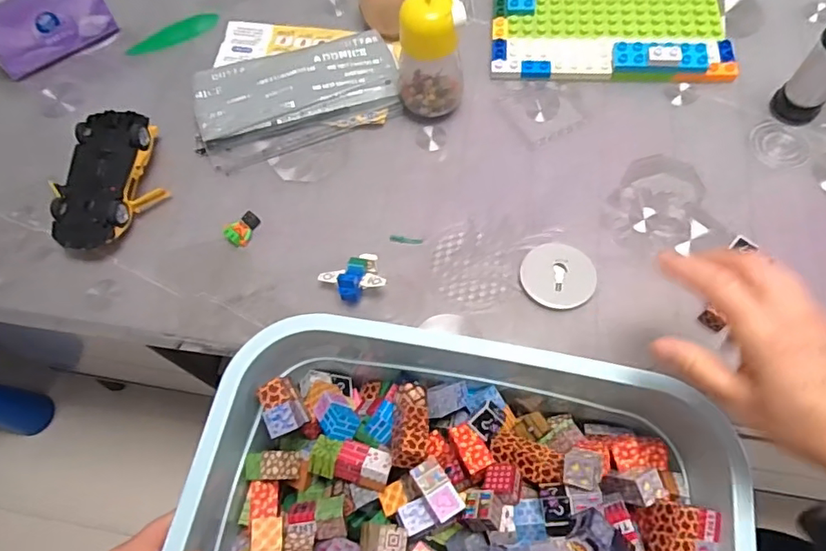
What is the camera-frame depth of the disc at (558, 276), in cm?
48.9
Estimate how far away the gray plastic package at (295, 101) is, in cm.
57.2
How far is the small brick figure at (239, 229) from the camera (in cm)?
52.3
